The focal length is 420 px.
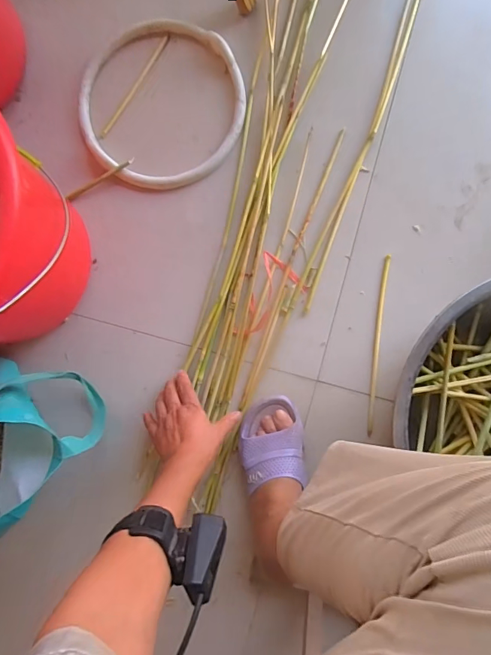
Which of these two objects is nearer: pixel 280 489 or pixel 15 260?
pixel 15 260

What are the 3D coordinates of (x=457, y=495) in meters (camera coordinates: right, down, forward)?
(0.117, 0.093, 0.230)

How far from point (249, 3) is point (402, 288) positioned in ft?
1.657

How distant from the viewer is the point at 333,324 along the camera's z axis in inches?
25.04

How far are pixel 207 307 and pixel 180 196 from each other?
0.181m

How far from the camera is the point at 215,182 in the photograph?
651 mm

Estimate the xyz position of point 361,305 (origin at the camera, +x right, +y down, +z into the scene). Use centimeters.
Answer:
(17.7, -3.3, 63.4)

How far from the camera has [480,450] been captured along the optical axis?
549 mm

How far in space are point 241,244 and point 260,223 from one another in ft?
0.142

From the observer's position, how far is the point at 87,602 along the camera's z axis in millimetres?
295

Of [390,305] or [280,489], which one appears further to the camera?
[390,305]

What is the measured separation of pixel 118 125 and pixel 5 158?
1.072 feet

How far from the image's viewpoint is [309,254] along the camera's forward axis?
63.8 cm

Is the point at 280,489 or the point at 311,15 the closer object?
the point at 280,489

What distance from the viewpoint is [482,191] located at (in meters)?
0.632

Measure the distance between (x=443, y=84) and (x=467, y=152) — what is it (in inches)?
4.35

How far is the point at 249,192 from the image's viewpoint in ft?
2.085

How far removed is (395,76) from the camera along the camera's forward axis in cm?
64.4

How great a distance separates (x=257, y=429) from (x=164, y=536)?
261mm

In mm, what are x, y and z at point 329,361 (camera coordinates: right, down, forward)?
(128, 52, 635)

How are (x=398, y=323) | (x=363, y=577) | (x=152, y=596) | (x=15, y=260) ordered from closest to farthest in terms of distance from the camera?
(x=363, y=577) → (x=152, y=596) → (x=15, y=260) → (x=398, y=323)

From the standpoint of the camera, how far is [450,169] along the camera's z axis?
635 mm

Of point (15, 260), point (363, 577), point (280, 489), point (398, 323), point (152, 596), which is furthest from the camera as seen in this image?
point (398, 323)
